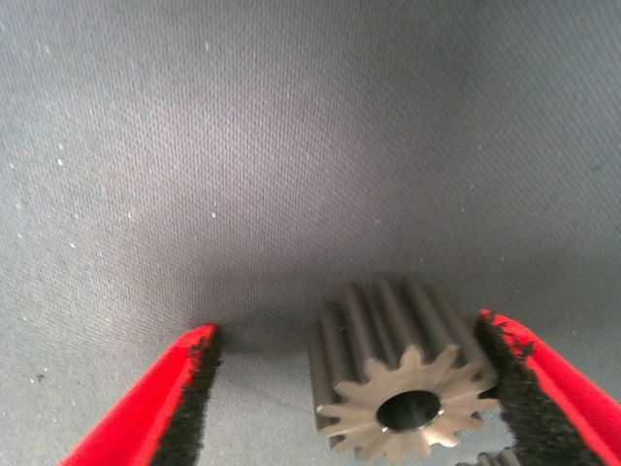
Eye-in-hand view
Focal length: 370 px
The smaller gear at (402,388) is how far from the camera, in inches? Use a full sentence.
The depth of the smaller gear at (402,388) is 3.0 inches.
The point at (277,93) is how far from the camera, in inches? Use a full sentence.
The depth of the point at (277,93) is 2.8 inches.
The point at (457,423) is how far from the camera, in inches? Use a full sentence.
The depth of the point at (457,423) is 3.3 inches.
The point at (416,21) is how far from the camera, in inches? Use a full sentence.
The depth of the point at (416,21) is 2.7 inches.
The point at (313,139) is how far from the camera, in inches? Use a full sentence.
The depth of the point at (313,139) is 3.0 inches.
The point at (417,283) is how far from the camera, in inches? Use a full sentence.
The depth of the point at (417,283) is 3.6 inches.
